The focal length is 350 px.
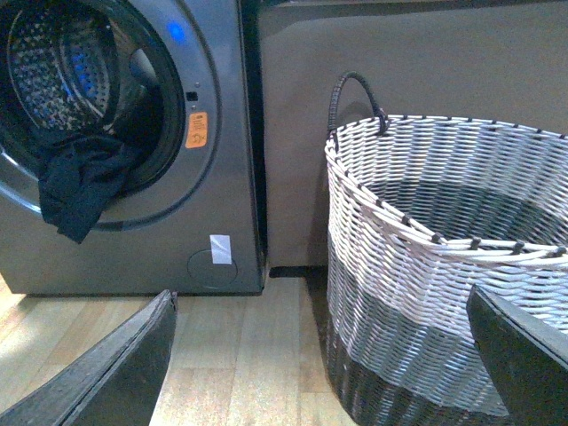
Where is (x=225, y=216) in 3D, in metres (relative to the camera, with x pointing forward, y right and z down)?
(0.685, -0.113, -0.001)

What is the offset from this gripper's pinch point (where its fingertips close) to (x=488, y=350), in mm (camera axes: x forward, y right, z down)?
(-10, 45, 12)

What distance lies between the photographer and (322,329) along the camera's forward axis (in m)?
0.77

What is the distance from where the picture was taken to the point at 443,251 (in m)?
0.31

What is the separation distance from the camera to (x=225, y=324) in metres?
0.78

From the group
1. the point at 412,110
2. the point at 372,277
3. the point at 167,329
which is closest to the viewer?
the point at 167,329

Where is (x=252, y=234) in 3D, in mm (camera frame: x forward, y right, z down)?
(689, -62, 34)

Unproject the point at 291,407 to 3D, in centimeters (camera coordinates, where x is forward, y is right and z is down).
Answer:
(60.5, 1.2, 32.8)

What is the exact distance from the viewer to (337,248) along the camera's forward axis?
43.8 centimetres

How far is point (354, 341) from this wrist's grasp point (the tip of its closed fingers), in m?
0.42

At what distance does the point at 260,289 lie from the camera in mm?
720

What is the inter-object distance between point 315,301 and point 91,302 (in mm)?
488

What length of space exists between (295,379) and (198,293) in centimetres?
26.3

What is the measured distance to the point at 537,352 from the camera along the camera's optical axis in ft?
0.24

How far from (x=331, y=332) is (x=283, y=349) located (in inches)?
8.40

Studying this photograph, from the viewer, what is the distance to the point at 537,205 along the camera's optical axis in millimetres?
607

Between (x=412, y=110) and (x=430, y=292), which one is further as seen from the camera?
(x=412, y=110)

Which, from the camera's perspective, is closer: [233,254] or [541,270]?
[541,270]

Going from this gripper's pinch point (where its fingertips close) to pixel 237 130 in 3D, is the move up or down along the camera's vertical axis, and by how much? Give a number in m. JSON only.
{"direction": "up", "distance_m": 0.171}

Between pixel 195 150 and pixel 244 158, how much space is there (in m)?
0.09

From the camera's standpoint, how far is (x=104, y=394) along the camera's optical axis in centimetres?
6.9

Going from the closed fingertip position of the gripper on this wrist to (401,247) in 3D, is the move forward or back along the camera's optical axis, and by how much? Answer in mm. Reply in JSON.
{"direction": "forward", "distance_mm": 241}

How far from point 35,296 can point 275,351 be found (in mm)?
534

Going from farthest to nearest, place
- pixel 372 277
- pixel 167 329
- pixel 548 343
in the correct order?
pixel 372 277, pixel 167 329, pixel 548 343

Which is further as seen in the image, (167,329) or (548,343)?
(167,329)

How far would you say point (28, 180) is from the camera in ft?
2.22

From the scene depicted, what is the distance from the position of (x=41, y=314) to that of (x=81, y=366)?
34.60 inches
